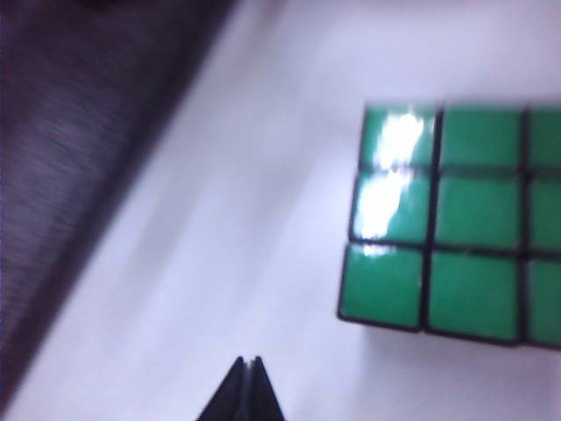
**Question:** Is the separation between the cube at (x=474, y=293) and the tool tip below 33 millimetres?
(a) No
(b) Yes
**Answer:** (a)

